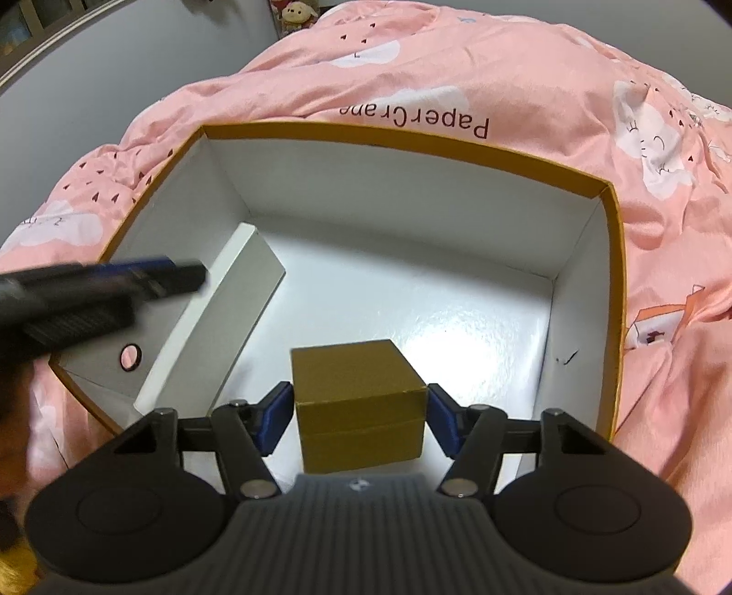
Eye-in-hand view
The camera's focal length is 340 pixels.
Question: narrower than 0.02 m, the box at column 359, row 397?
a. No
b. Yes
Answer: a.

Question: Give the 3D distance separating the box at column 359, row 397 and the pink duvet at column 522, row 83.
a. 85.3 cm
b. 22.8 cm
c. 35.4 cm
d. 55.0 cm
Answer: c.

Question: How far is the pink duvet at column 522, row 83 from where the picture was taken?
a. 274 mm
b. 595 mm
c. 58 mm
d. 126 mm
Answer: a.

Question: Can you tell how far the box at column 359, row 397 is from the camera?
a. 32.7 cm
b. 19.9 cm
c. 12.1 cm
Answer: c.

